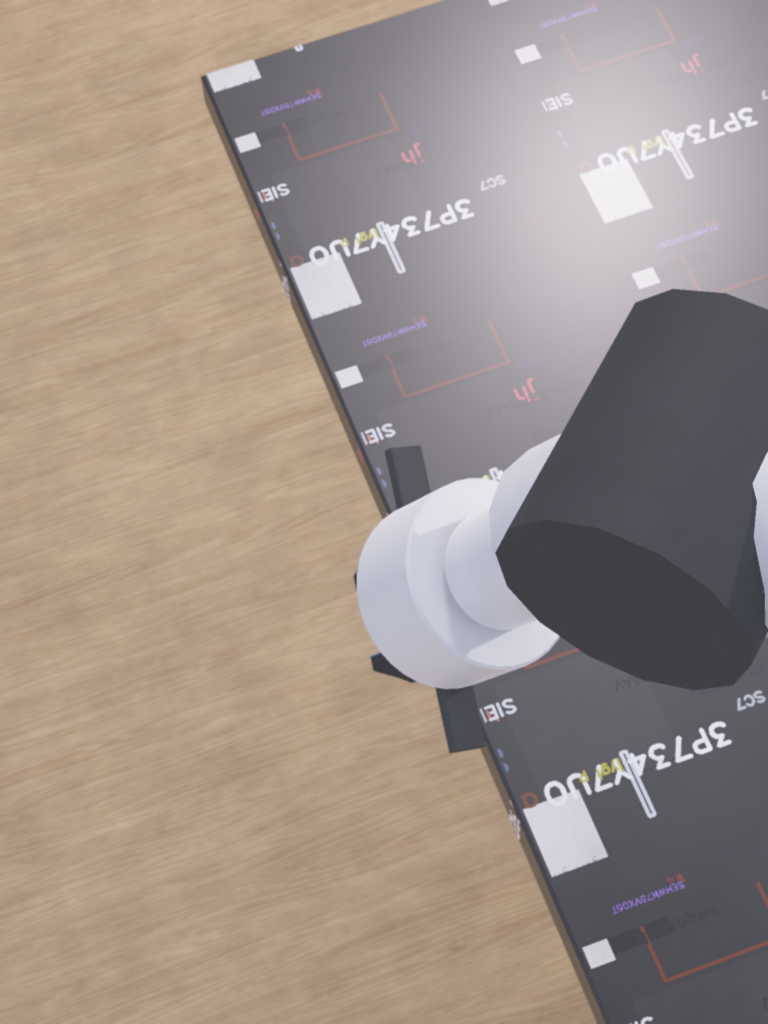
Prompt: For this image, is the camera closer to the spot at (673, 675) or not, when compared with the spot at (604, 19)?
Response: yep

Prompt: Next, the distance between the spot at (520, 293) and the spot at (475, 76).
Response: I'd say 0.15m.

Prompt: What's the camera depth reading for the spot at (668, 202)?
Response: Maybe 1.28m.

Prompt: Find the depth of the spot at (670, 384).
Response: 0.78m or so.

